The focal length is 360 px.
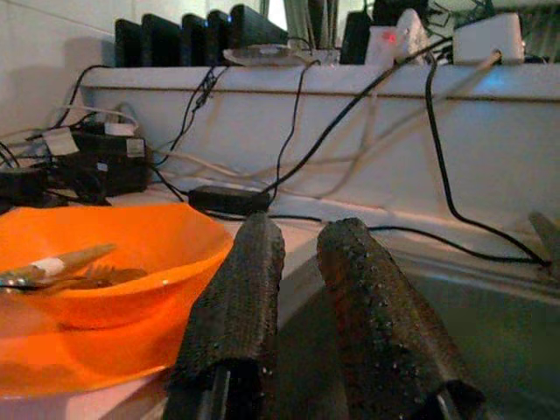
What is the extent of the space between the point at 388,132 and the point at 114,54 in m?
0.694

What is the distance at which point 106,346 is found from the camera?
0.787 feet

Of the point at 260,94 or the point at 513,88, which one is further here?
the point at 260,94

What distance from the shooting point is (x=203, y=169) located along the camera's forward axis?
65.4 centimetres

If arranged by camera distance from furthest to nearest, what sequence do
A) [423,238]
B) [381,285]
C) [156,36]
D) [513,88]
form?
[156,36]
[423,238]
[513,88]
[381,285]

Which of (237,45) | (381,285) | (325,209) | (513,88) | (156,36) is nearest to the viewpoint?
(381,285)

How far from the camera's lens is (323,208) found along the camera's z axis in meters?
0.552

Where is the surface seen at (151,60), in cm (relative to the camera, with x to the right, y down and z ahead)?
(-26.7, -29.9, 72.3)

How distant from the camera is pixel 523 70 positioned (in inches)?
15.46

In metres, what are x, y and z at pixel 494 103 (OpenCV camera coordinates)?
(0.259, -0.121, 0.416)

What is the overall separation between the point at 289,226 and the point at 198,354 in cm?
47.8

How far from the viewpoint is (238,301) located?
0.213 feet

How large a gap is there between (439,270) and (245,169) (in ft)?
1.136

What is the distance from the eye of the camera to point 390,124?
0.473 meters

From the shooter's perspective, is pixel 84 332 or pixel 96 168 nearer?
pixel 84 332

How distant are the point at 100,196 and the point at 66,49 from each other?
0.417m

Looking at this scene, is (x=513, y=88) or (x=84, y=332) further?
(x=513, y=88)

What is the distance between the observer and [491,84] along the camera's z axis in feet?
1.340

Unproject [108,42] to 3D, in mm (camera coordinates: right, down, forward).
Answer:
(-402, -381, 814)

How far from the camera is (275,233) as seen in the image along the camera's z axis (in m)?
0.095

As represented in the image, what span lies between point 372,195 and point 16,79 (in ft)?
2.355

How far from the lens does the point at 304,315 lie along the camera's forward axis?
0.328m

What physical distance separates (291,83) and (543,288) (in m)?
0.419
